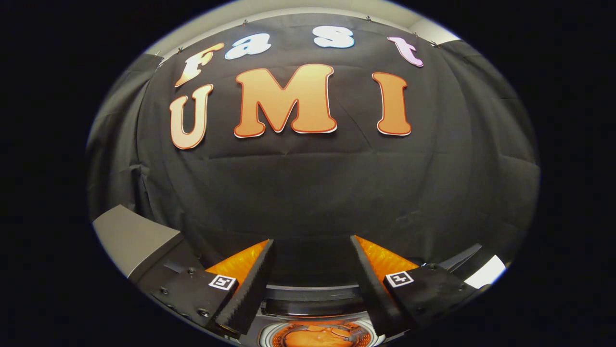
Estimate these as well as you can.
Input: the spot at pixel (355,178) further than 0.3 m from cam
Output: yes
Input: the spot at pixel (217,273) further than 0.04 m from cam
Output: yes
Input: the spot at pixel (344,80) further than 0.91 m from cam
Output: no
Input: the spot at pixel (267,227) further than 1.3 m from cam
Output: no
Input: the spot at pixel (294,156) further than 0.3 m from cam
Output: yes
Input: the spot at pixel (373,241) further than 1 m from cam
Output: no
